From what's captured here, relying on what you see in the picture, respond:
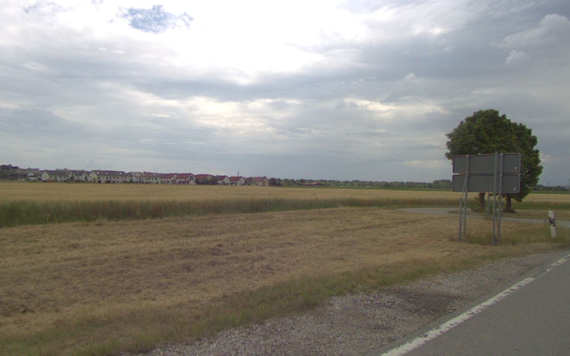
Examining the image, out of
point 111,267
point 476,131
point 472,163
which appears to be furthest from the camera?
point 476,131

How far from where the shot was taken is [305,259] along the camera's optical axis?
33.7 ft

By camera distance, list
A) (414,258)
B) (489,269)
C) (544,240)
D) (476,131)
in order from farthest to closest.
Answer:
(476,131), (544,240), (414,258), (489,269)

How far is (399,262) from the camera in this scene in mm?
9868

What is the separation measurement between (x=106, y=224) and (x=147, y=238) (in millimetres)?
3948

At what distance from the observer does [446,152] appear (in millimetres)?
39844

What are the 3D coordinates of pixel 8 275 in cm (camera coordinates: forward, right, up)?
(701, -482, -164)

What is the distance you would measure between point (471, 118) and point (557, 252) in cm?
2975

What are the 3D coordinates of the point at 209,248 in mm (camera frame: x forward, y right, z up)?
(11076, -1967, -1759)

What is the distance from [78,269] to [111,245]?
359cm

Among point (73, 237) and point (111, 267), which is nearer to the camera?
point (111, 267)

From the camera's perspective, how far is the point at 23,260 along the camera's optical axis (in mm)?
8748

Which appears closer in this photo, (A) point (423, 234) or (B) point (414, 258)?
(B) point (414, 258)

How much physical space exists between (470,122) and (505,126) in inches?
123

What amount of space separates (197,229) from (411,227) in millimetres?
9497

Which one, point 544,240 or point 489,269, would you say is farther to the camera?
point 544,240

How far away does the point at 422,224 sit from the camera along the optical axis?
21949 millimetres

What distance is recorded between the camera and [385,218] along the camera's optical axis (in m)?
24.9

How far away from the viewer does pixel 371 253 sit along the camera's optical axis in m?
11.6

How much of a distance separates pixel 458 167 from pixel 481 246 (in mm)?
3794

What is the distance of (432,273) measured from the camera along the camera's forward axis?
8455 mm

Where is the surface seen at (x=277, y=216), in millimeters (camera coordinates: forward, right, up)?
(23532, -435, -2008)

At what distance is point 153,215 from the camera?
70.5 feet
